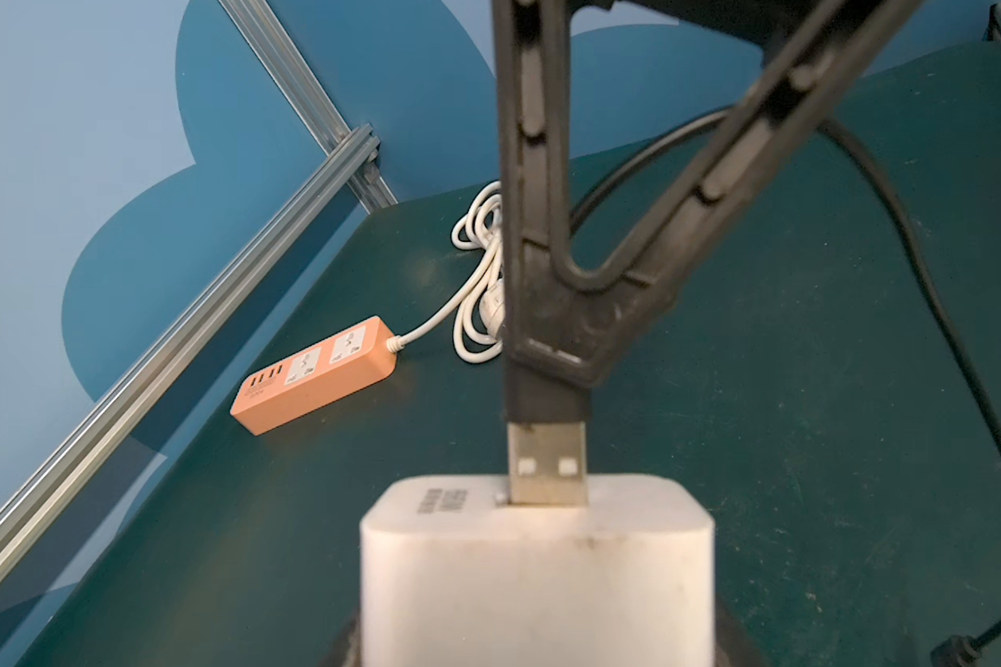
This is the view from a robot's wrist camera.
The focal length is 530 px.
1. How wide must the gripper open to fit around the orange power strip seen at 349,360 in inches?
approx. 2.0 inches
